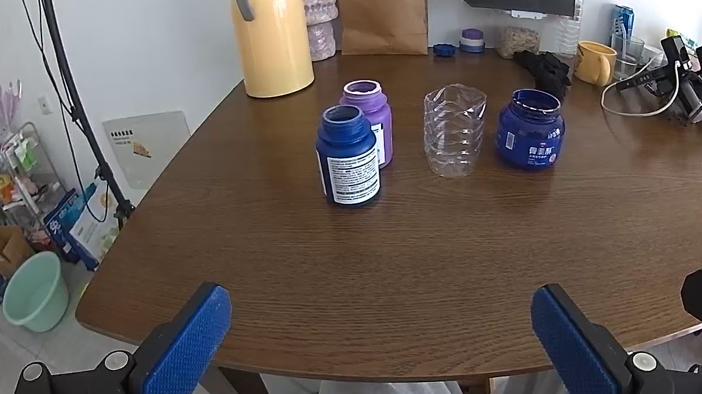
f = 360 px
Prompt: how far apart the yellow mug at (595, 60) and the dark blue bottle at (345, 144)
Response: 23.3 in

Prompt: How wide is the dark blue bottle at (345, 144) where the fingers would close on it?
Response: 2.3 in

Prompt: Length of the dark blue bottle at (345, 144)?
Response: 4.2 in

Prompt: Which is closer to where the photo was taken from, the yellow mug at (595, 60) or the dark blue bottle at (345, 144)?
Response: The dark blue bottle

Prompt: Please report the distance between the lens and the wide blue jar at (531, 126).
Response: 15.1 in

